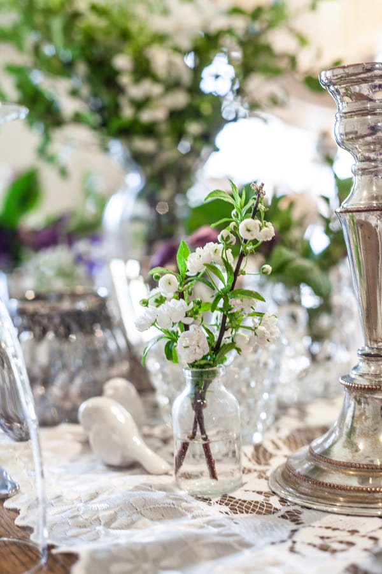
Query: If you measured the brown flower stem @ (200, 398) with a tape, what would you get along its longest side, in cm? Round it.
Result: 22
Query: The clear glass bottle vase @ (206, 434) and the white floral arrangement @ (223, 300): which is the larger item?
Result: white floral arrangement
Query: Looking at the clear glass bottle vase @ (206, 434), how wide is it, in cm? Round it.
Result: 5
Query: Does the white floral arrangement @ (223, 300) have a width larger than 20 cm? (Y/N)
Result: N
